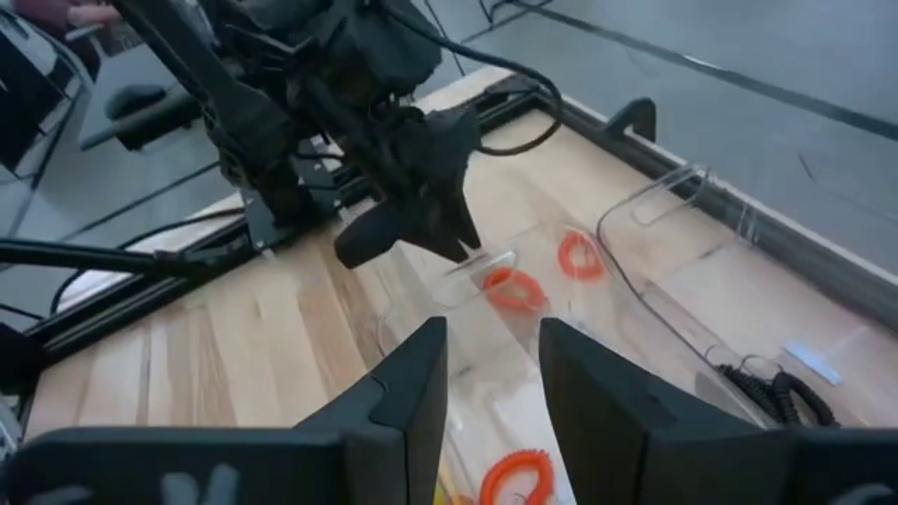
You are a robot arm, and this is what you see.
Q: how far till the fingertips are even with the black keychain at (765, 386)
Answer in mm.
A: 166 mm
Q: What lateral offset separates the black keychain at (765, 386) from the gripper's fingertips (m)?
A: right: 0.207 m
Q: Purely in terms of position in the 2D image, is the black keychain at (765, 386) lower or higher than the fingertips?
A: lower
